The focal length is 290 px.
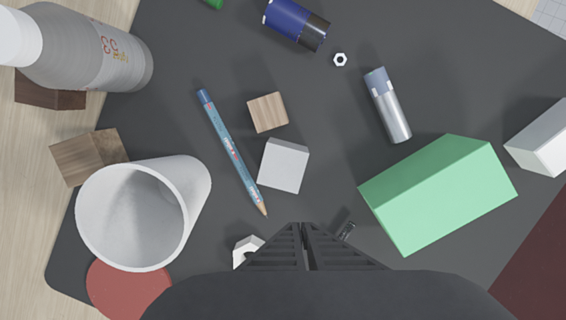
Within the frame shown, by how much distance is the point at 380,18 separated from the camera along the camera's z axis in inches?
9.80

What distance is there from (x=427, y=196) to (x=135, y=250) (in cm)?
22.0

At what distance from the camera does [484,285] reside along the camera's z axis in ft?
0.965

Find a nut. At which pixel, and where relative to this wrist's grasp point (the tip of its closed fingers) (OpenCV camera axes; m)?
(245, 246), offset (-0.044, 0.045, 0.118)

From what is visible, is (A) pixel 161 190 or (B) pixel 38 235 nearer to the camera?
(A) pixel 161 190

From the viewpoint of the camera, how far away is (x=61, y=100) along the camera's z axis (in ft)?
0.802

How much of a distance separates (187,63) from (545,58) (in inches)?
12.22

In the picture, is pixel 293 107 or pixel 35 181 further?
pixel 35 181

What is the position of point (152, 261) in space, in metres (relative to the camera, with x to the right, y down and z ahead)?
(-0.091, 0.071, 0.205)

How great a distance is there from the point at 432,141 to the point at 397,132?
4.3 centimetres

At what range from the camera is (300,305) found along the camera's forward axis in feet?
0.187

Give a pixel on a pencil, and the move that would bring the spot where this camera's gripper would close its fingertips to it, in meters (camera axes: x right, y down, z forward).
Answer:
[231,149], offset (-0.057, -0.046, 0.108)

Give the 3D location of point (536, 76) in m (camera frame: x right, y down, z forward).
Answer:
(0.219, -0.072, 0.254)

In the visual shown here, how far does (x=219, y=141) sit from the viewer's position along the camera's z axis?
0.902 feet

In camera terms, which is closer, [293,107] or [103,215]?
[103,215]

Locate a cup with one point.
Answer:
[141,210]

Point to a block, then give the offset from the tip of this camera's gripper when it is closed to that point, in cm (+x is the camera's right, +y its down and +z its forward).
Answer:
(267, 112), offset (-2.2, -7.6, 8.3)

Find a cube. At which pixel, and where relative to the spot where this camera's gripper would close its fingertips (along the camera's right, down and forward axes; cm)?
(283, 165), offset (-0.9, -3.2, 8.2)

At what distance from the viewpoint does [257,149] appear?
0.275 m

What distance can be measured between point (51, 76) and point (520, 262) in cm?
76.2

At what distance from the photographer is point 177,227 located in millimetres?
245

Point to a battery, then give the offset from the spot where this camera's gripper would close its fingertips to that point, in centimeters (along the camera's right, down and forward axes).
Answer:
(388, 105), offset (7.9, -8.2, 8.7)

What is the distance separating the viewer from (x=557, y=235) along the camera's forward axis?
51.9cm
